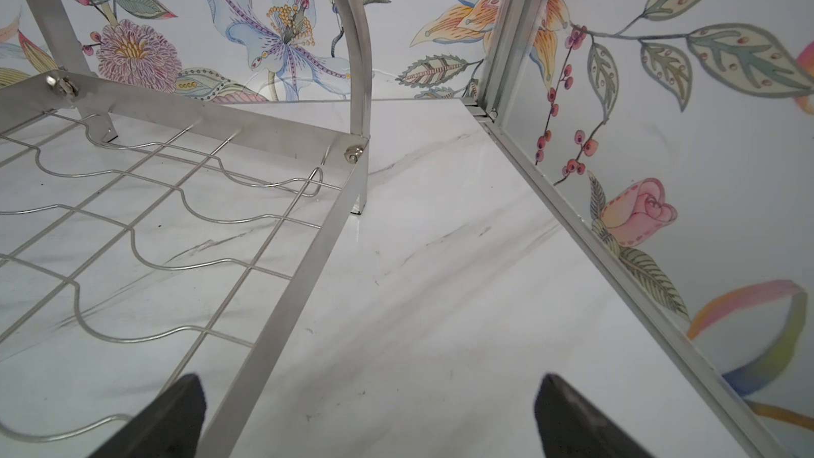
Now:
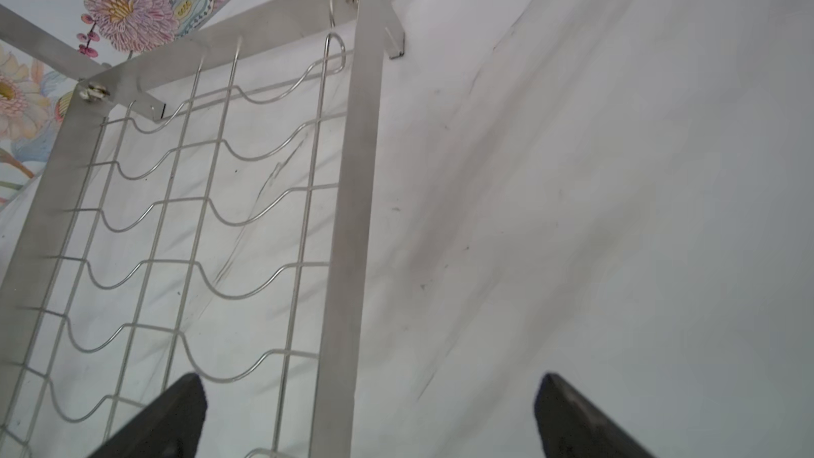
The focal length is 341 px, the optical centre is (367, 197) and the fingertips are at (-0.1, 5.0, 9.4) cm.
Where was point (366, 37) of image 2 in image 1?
[351, 186]
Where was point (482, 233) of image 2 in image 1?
[380, 384]
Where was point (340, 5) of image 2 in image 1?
[335, 155]
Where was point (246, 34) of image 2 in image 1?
[246, 130]
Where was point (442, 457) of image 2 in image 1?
out of view
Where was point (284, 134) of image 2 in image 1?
[245, 214]
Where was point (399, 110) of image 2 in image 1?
[343, 252]
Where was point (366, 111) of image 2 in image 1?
[329, 235]
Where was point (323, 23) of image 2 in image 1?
[316, 158]
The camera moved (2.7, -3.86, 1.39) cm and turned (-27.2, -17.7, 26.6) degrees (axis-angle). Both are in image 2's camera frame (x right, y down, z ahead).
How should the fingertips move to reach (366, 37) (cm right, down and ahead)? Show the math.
In image 1: (351, 186)
Lens distortion: small, but non-square pixels can throw off triangulation
Depth ≈ 16.6 cm
Right of the camera ≈ 0.0 cm
Down from the camera ≈ -7.3 cm
Offset = (right, down, depth) - fingertips = (0.0, -7.3, 16.6) - (-0.1, 5.0, 9.4) = (0.1, -12.3, 7.2) cm
Between the fingers? no
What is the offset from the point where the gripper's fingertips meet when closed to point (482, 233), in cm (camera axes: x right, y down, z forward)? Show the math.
In image 1: (380, 384)
Lens distortion: small, but non-square pixels can throw off triangulation
Depth ≈ 17.5 cm
Right of the camera = (x - centre x) · depth / focal length = (482 - 367) · 17.5 / 341 = 5.9 cm
Down from the camera = (y - centre y) · depth / focal length = (233 - 197) · 17.5 / 341 = 1.8 cm
Offset = (right, down, depth) - fingertips = (5.9, 1.8, 17.5) - (-0.1, 5.0, 9.4) = (6.0, -3.2, 8.1) cm
Between the fingers? no
